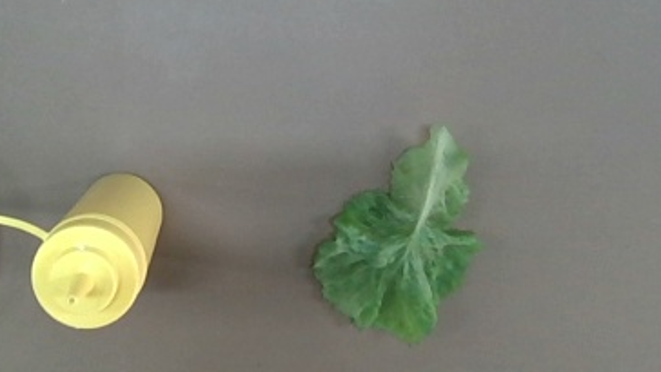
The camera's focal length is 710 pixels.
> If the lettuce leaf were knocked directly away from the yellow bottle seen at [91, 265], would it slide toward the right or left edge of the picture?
Right.
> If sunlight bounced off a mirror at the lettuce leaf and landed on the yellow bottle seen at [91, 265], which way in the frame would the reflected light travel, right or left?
Left.
